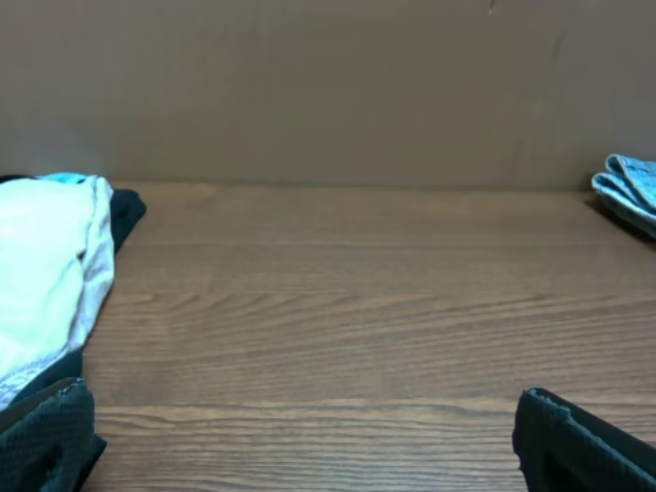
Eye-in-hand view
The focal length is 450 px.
Is the surface at (204, 224) or the surface at (644, 461) the nearer one?
the surface at (644, 461)
distance from camera to the surface at (271, 88)?
about 54.4 centimetres
From where this photo was taken, how far away is the surface at (142, 89)?
about 52.9 centimetres
Which is further off, the surface at (554, 160) or the surface at (155, 274)?
the surface at (554, 160)
What depth would a depth sensor at the camera report for the surface at (554, 315)?
about 40.9 centimetres
